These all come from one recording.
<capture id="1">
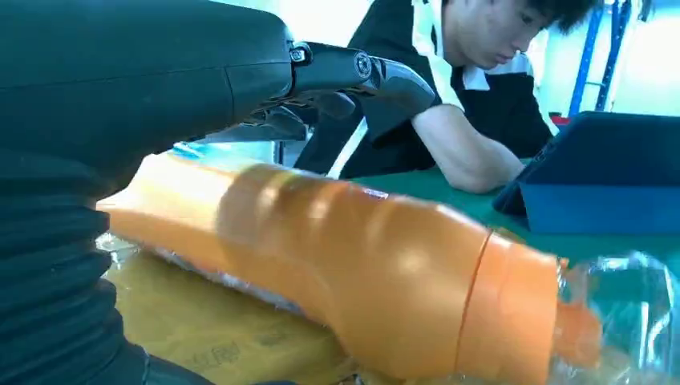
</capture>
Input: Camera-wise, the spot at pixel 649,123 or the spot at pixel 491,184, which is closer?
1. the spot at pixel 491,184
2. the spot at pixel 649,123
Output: 2. the spot at pixel 649,123
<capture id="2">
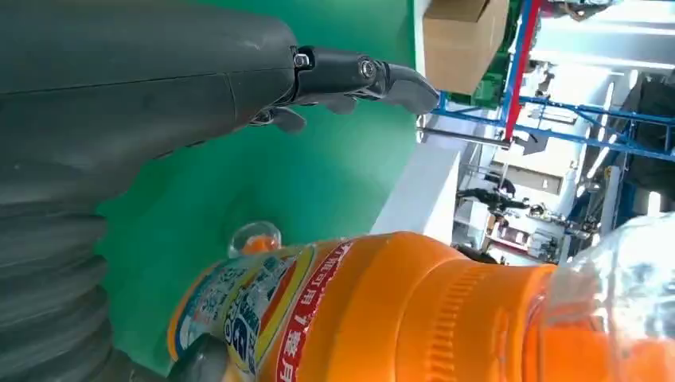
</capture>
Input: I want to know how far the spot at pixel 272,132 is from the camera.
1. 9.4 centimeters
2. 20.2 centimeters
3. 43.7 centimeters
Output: 3. 43.7 centimeters
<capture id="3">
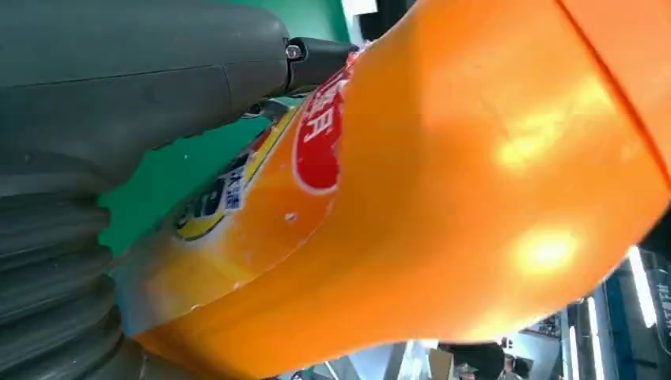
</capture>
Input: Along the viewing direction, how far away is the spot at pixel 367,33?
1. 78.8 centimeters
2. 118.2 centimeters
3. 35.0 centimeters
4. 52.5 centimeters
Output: 1. 78.8 centimeters
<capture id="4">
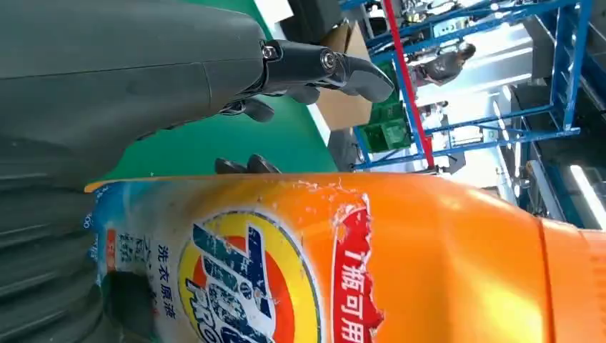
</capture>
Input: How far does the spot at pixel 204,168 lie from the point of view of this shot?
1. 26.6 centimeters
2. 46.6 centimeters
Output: 2. 46.6 centimeters
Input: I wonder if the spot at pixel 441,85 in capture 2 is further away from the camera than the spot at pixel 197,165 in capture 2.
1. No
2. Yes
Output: 2. Yes
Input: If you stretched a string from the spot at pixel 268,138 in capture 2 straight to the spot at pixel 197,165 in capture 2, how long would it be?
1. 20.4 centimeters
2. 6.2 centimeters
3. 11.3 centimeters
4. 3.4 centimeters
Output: 3. 11.3 centimeters
